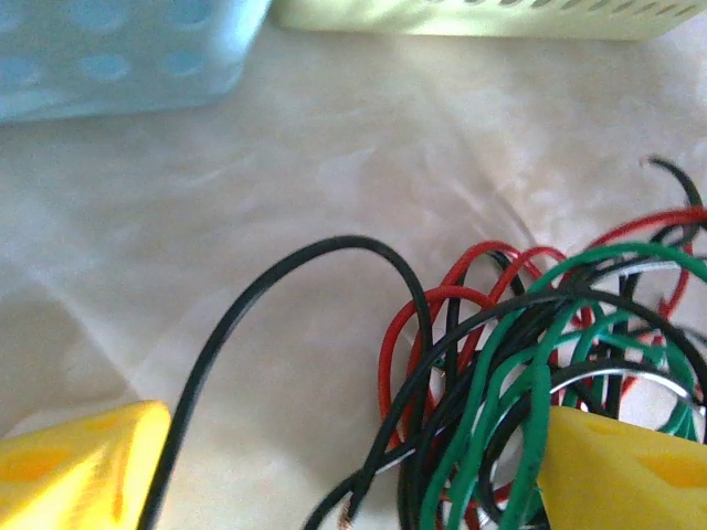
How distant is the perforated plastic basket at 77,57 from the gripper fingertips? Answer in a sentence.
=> That's about 89 millimetres.
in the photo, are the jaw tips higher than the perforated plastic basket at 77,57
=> No.
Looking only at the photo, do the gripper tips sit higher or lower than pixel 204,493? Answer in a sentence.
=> In the photo, the gripper tips appear higher than pixel 204,493.
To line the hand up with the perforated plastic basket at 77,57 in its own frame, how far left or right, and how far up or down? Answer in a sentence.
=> Move 49 millimetres to the left and 72 millimetres up.
